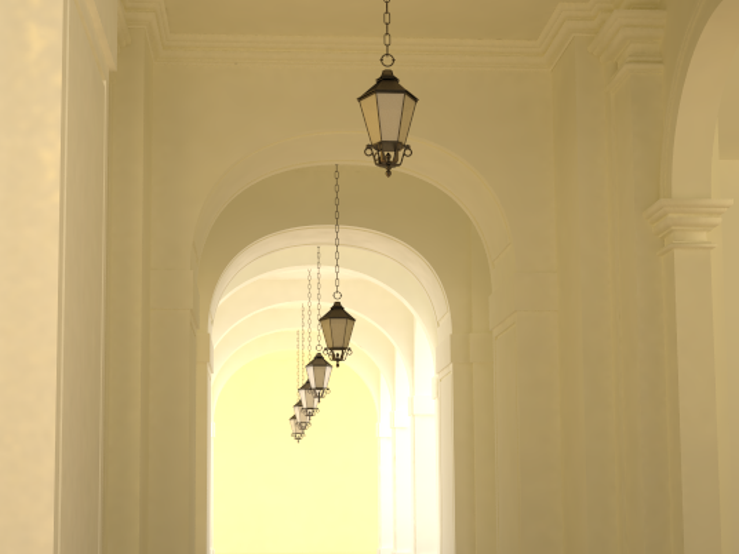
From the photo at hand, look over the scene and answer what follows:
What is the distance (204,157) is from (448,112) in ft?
9.11

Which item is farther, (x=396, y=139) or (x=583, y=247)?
(x=583, y=247)

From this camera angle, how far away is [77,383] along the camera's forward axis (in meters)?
5.00

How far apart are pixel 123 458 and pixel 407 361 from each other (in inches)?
612

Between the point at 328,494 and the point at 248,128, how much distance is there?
1063 inches

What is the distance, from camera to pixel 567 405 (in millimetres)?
12935

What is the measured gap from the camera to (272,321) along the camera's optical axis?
101 ft

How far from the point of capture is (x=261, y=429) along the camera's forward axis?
39335 millimetres

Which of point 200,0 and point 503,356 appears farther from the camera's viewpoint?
point 503,356

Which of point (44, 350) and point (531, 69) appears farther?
point (531, 69)

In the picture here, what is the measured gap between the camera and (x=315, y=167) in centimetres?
1818

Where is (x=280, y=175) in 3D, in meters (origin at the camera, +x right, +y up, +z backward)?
(-1.33, 1.49, -18.14)

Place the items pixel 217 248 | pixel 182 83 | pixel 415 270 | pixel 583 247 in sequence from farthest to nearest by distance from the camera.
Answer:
pixel 415 270 → pixel 217 248 → pixel 182 83 → pixel 583 247

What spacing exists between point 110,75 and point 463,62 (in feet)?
13.2

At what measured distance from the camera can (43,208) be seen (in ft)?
15.1

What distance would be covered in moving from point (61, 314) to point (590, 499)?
8487 mm

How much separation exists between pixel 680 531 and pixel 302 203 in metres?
8.73

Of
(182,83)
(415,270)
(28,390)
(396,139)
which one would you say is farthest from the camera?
(415,270)

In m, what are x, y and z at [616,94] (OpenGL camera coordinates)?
(2.51, 1.84, -12.61)

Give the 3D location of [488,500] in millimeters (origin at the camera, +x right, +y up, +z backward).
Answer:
(1735, -3254, -17379)

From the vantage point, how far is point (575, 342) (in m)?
12.7

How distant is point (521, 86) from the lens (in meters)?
13.9

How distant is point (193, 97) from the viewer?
13578 millimetres
